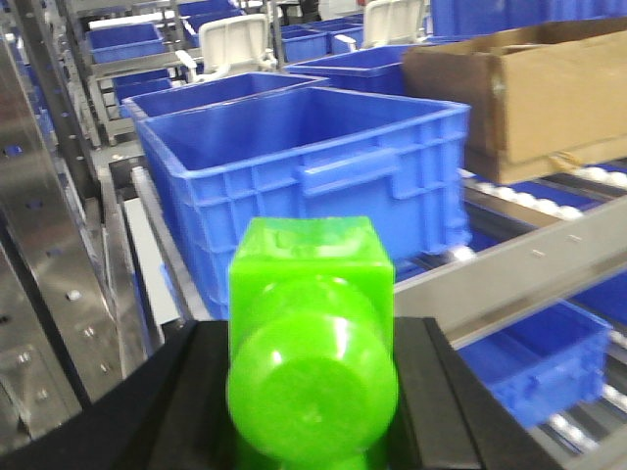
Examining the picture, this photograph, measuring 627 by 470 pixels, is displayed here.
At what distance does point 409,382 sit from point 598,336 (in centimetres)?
97.7

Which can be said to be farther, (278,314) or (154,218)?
(154,218)

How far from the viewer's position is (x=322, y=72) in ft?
3.77

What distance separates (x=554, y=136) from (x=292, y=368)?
73.5 centimetres

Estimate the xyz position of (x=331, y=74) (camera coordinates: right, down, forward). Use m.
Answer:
(0.071, -0.314, 1.104)

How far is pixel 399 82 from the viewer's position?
970 millimetres

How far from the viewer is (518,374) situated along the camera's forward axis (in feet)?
2.82

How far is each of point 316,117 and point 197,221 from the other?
482 millimetres

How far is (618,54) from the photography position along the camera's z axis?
66.7cm

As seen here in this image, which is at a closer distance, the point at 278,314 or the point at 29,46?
the point at 278,314

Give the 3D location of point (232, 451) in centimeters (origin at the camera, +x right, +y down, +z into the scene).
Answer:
(-1.2, 4.2, 8.6)

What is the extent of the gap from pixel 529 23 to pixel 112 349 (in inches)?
41.97

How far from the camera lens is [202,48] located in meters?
2.60

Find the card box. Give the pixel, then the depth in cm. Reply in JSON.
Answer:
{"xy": [529, 98], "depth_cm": 66.5}

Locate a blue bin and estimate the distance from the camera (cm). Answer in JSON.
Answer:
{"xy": [313, 166], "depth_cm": 45.1}

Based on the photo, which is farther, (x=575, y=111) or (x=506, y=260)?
(x=575, y=111)

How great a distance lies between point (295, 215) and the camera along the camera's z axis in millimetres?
475

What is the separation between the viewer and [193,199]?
0.43m

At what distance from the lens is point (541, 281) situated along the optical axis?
0.55 metres
